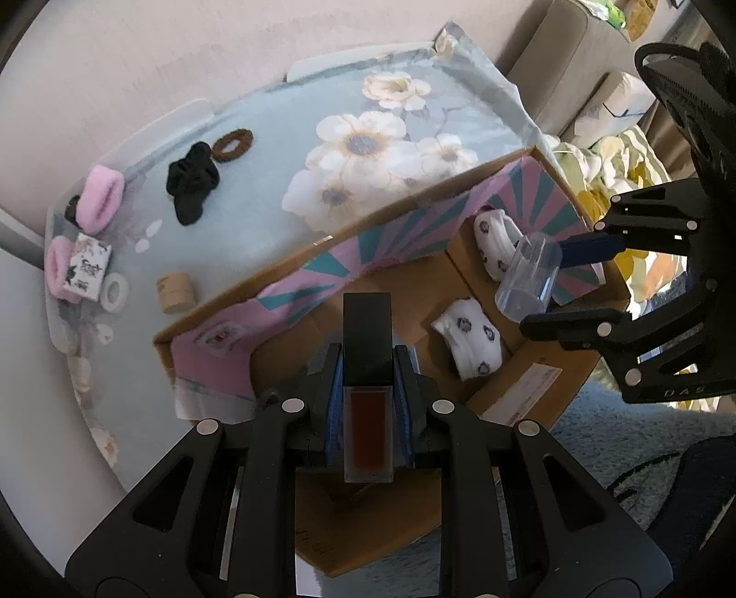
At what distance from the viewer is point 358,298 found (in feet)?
0.40

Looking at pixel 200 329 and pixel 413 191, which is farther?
pixel 413 191

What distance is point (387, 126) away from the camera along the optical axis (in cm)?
31.3

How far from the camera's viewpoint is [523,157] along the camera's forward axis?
0.21 meters

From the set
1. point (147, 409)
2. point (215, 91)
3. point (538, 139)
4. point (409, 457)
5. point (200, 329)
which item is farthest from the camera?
point (538, 139)

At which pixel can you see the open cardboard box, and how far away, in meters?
(295, 258), 0.158 meters

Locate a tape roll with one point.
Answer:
(115, 290)

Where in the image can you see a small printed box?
(90, 267)

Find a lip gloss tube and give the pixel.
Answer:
(368,405)

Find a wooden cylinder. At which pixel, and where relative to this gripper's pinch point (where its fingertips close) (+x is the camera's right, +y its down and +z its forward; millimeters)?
[175,292], offset (-173, -34, 84)

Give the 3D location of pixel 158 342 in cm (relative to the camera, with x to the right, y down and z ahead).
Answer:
(-12.0, 2.9, 12.8)

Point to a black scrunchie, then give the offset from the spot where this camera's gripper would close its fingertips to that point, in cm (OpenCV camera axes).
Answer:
(191, 184), offset (-18.0, -14.5, 10.5)

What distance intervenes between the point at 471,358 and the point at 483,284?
0.263ft

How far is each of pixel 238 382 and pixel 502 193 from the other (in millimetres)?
300

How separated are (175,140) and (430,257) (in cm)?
35.4

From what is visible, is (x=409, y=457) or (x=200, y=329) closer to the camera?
(x=409, y=457)

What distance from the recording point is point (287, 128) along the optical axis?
294 millimetres

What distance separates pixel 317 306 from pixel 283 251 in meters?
0.07

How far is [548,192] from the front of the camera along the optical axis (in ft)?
0.71

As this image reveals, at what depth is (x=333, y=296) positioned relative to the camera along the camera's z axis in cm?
24.8

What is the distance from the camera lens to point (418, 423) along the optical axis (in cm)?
7.5

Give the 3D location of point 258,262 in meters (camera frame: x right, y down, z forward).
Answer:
(-0.103, -0.028, 0.253)

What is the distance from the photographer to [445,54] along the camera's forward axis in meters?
0.35
